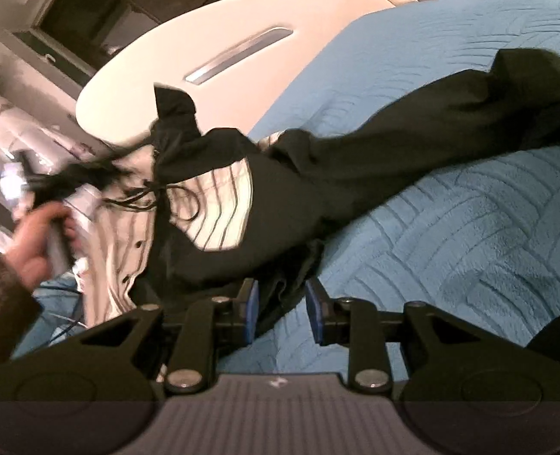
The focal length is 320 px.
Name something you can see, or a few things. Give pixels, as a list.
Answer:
- white oval desk (188,52)
- quilted blue bedspread (488,235)
- striped white shirt (213,201)
- black garment (360,167)

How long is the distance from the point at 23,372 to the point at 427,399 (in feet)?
0.281

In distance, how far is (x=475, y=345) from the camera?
0.062 m

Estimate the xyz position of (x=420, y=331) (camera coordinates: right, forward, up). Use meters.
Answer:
(0.037, 0.076, -0.027)

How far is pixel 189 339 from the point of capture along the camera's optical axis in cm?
7.5

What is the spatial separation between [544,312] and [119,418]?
19.6 cm

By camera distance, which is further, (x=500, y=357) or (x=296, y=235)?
(x=296, y=235)

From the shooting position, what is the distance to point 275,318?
0.287 meters

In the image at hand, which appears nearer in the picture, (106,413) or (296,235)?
(106,413)

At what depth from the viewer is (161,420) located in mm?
47

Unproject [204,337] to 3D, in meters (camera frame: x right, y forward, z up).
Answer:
(-0.019, 0.077, -0.028)

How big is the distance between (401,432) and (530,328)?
0.486ft

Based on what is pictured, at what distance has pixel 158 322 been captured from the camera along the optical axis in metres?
0.085

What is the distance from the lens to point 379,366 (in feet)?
0.212

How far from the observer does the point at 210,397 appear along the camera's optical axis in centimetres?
5.5

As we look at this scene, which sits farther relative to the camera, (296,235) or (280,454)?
(296,235)

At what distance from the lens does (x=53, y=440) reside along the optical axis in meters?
0.036
